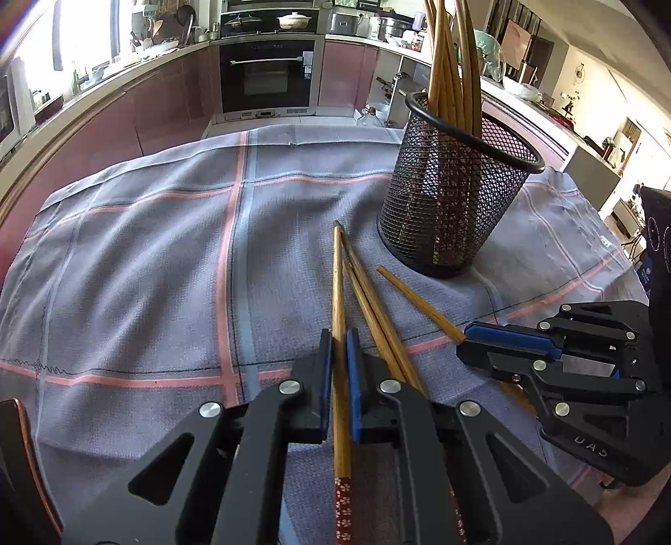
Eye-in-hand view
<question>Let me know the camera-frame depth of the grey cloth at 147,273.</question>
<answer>Depth: 5.2 in.</answer>
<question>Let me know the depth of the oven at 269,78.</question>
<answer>Depth: 64.2 in.</answer>
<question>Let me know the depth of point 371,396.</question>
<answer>Depth: 3.1 in.</answer>
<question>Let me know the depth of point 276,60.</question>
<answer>Depth: 59.5 in.</answer>
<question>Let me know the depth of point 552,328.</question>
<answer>Depth: 4.1 in.</answer>
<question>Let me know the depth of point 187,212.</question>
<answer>Depth: 6.6 in.</answer>
